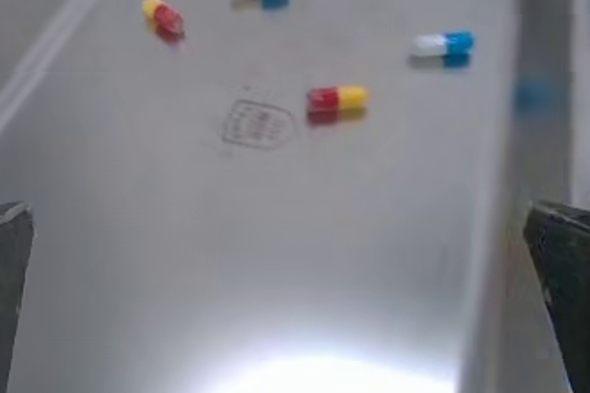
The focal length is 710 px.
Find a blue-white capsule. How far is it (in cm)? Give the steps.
Location: (447, 45)
Edges: (413, 43), (474, 43)
Size in pixels = 474 - 413 = 61 px
True size: about 2.1 cm
Depth = focal length * true size / size in pixels = 710 * 2.1 / 61 = 24.4 cm
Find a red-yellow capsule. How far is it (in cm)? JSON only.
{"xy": [160, 15], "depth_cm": 26.9}
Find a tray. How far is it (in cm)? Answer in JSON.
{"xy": [287, 377], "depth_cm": 17.4}
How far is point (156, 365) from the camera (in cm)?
17.9
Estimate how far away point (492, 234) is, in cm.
19.6
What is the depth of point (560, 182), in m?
0.18
